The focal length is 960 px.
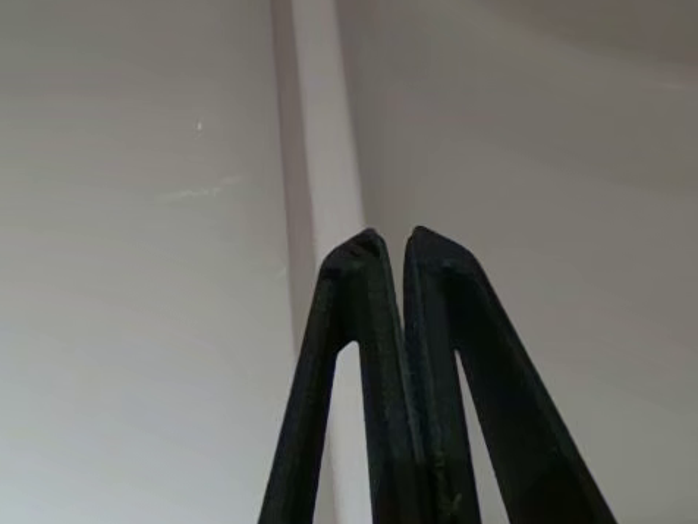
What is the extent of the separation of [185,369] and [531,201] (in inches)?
7.76

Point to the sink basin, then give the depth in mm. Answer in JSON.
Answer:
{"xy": [689, 351], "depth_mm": 409}

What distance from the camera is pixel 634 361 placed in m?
0.401

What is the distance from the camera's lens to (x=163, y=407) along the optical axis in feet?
0.984

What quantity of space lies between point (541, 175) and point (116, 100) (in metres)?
0.197

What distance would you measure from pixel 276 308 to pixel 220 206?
5.1cm

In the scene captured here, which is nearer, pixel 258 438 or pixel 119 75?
pixel 258 438

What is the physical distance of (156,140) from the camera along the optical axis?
0.374 m

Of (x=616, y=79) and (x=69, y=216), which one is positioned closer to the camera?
(x=69, y=216)

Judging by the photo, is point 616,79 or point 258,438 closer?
point 258,438

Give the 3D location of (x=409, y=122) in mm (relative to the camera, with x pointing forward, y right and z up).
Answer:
(417, 26, 61)

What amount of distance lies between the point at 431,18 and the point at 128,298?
22.1cm

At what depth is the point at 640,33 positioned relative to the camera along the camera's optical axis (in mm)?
495

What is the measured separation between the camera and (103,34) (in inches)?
16.08

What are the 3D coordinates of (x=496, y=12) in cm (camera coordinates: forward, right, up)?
(47.7, 7.2, 12.3)

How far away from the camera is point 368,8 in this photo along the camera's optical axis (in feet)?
1.408

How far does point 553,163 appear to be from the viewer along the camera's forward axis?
17.95 inches

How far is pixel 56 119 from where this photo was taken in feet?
1.230
